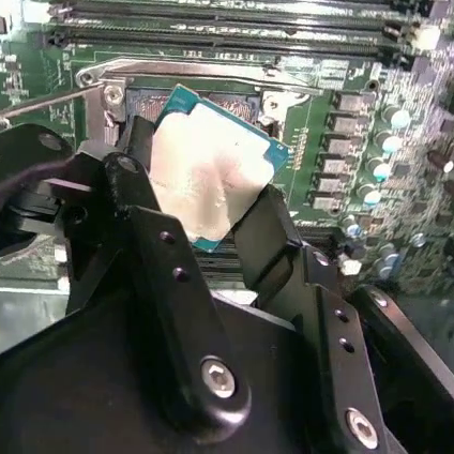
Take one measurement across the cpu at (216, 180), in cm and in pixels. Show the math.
Actual size: about 4.2 cm
Opposite edges: (152, 140), (252, 203)
Apparent size = sqrt((252 - 152)^2 + (203 - 140)^2) = 118 px
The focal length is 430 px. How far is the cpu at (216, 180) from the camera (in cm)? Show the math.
Distance from the camera = focal length * actual size / apparent size = 430 * 4.2 / 118 = 15.3 cm
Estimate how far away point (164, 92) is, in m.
0.19
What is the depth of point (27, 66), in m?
0.18
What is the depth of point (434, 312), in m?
0.24
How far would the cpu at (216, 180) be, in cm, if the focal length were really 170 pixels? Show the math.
Distance from the camera = focal length * actual size / apparent size = 170 * 4.2 / 118 = 6.1 cm
